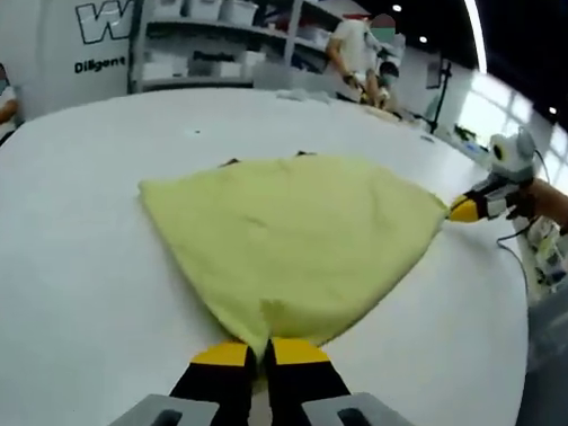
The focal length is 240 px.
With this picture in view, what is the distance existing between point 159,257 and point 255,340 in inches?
3.84

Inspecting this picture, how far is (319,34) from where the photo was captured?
7.665ft

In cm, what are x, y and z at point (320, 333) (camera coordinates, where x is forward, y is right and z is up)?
(12.6, 2.3, -6.9)

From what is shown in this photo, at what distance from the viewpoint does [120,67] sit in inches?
63.23

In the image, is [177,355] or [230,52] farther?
[230,52]

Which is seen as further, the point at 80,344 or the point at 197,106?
the point at 197,106

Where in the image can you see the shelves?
(295, 19)

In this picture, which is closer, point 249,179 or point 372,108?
point 249,179

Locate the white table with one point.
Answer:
(40, 254)

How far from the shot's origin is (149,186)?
20.7cm

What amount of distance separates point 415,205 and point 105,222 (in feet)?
1.181

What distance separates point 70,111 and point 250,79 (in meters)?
1.963

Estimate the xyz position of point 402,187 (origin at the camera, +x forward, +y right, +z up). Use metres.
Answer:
(0.333, 0.182, 0.041)

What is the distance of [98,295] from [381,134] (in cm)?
85.3

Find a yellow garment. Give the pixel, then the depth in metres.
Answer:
(290, 237), 0.191 metres

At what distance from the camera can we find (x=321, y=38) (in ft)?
7.855

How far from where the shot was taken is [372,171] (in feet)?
1.196

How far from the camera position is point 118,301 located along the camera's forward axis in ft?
0.385

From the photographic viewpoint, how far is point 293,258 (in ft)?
0.538

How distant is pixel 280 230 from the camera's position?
195mm
